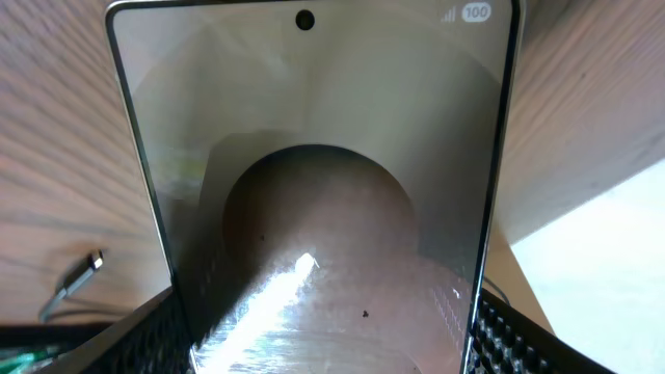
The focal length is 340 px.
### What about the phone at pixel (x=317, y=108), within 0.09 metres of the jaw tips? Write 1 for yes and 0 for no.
1

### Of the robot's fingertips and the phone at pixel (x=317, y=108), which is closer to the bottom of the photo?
the robot's fingertips

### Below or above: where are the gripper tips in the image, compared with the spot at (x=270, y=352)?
above

